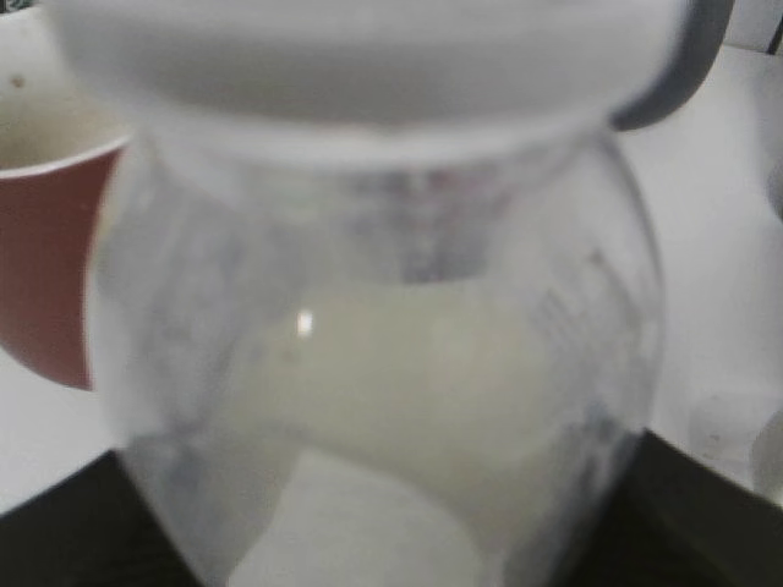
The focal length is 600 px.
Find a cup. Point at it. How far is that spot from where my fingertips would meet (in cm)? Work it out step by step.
Where the fingertips would meet: at (388, 396), depth ~ 12.1 cm
Cup: at (61, 141), depth ~ 18.0 cm
Forward = object depth - fingertip depth = 18.0 - 12.1 = 5.9 cm
Right of the fingertips ~ -9.7 cm
Down from the fingertips ~ -6.4 cm
Distance = sqrt(forward**2 + right**2 + down**2) = sqrt(5.9**2 + (-9.7)**2 + (-6.4)**2) = 13.0 cm
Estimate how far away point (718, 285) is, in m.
0.20
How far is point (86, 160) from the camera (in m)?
0.12
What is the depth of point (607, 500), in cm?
7.3
